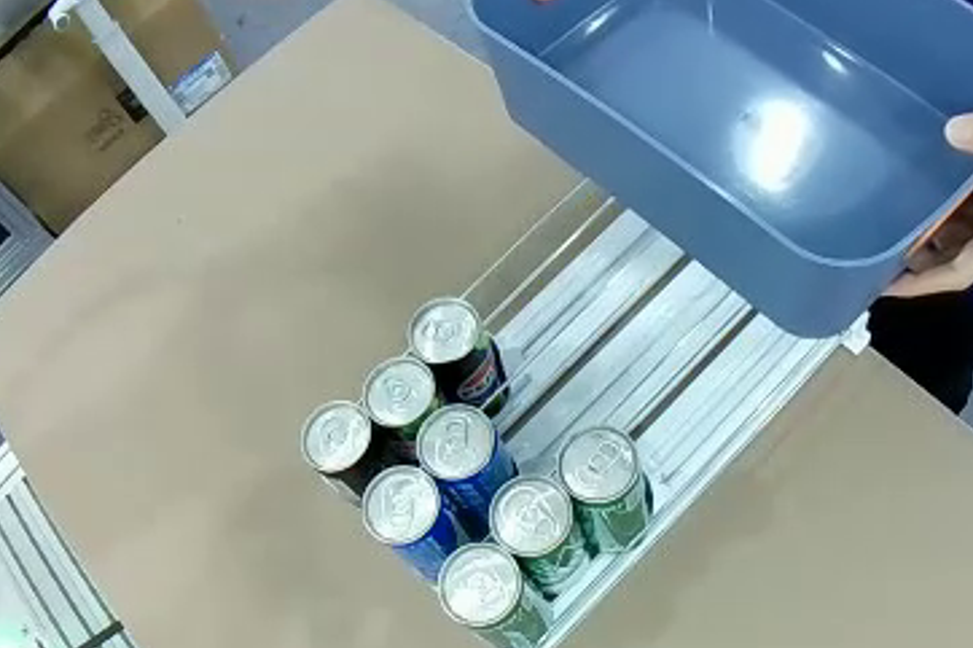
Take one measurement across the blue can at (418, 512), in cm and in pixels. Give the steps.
Physical size ~ 4.6 cm
Edge pixels: (391, 547), (436, 490)
Apparent size = sqrt((436 - 391)**2 + (547 - 490)**2) = 73 px
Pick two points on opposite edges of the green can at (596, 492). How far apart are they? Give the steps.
Physical size ~ 4.6 cm
Edge pixels: (572, 502), (642, 475)
Apparent size = sqrt((642 - 572)**2 + (502 - 475)**2) = 75 px
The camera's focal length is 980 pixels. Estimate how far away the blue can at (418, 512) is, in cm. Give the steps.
Depth = focal length * physical size / apparent size = 980 * 4.6 / 73 = 61.8 cm
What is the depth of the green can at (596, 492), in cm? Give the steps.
Depth = focal length * physical size / apparent size = 980 * 4.6 / 75 = 60.1 cm
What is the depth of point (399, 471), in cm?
61.7
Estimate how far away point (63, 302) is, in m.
0.885
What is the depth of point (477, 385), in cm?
70.1
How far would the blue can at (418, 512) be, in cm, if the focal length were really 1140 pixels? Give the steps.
Depth = focal length * physical size / apparent size = 1140 * 4.6 / 73 = 71.8 cm
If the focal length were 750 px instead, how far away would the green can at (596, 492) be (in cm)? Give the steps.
Depth = focal length * physical size / apparent size = 750 * 4.6 / 75 = 46.0 cm
